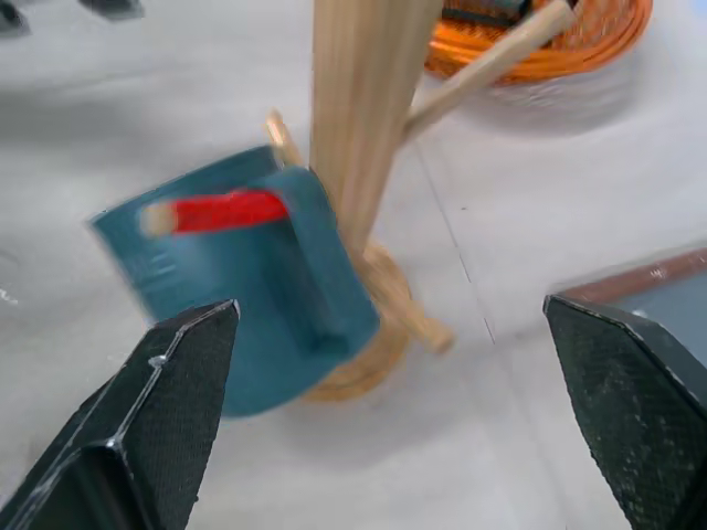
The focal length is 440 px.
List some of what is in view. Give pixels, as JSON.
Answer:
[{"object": "post", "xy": [365, 98]}, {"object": "mug", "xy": [282, 315]}]

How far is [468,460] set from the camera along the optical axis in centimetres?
26.4

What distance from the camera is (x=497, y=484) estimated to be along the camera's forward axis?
0.260m

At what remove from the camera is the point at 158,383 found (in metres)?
0.065

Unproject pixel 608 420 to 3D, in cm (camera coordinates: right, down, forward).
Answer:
(4.6, 2.8, 7.7)

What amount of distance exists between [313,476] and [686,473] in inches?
8.89

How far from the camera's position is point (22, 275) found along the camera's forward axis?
0.957 feet

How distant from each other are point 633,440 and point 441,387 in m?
0.216

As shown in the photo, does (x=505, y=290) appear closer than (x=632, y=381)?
No

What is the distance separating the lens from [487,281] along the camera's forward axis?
31.2 centimetres

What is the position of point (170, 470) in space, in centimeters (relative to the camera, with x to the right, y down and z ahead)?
(-2.8, 3.2, 6.7)

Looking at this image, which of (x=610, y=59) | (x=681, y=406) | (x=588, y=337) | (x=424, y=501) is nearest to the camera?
(x=681, y=406)

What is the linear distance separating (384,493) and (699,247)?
0.967ft

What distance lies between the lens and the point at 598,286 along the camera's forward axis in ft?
1.014

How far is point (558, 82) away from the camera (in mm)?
367

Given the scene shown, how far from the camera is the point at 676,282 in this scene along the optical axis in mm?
311

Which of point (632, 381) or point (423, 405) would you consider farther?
point (423, 405)

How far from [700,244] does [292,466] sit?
0.338 m
